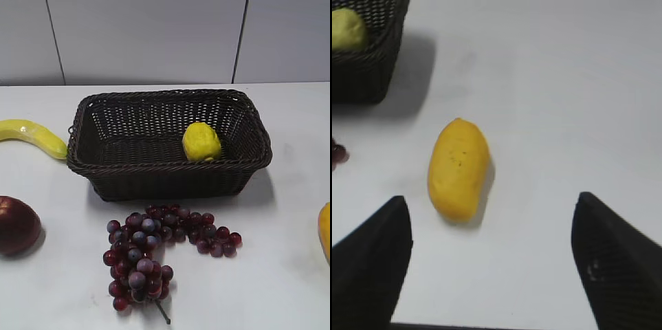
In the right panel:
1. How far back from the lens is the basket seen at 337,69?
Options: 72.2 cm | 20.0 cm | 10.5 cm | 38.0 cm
38.0 cm
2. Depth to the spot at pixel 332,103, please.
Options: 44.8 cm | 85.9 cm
44.8 cm
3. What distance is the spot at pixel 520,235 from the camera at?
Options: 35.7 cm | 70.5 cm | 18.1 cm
35.7 cm
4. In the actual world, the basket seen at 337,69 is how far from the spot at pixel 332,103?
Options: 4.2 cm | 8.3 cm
8.3 cm
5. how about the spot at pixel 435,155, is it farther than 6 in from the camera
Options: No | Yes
Yes
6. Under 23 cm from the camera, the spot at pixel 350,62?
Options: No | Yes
No
